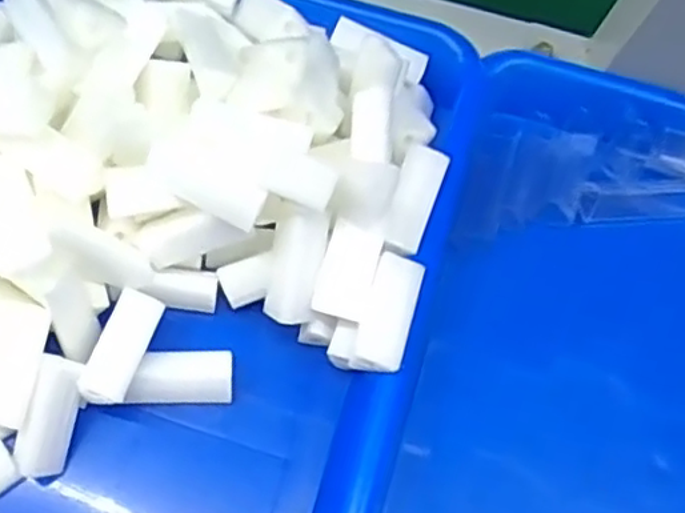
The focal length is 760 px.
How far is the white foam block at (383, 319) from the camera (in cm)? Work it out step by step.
Endpoints: (401, 256), (372, 371)
Actual size ~ 4.6 cm
Size in pixels = sqrt((401 - 372)**2 + (371 - 256)**2) = 119 px
Depth = focal length * actual size / size in pixels = 760 * 4.6 / 119 = 29.4 cm
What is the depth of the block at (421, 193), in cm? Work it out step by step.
Endpoints: (430, 148), (394, 250)
Actual size ~ 4.4 cm
Size in pixels = sqrt((430 - 394)**2 + (250 - 148)**2) = 108 px
Depth = focal length * actual size / size in pixels = 760 * 4.4 / 108 = 31.0 cm
